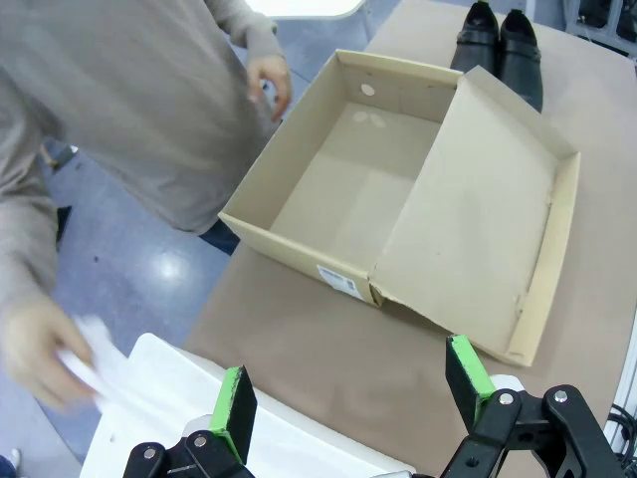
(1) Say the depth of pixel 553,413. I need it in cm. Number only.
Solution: 7.3
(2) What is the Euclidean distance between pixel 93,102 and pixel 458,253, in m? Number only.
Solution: 0.514
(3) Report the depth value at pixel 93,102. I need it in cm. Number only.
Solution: 40.1
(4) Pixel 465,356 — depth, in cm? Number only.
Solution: 10.8
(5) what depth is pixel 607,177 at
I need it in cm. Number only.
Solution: 45.0
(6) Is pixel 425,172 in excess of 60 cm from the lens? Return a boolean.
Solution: False
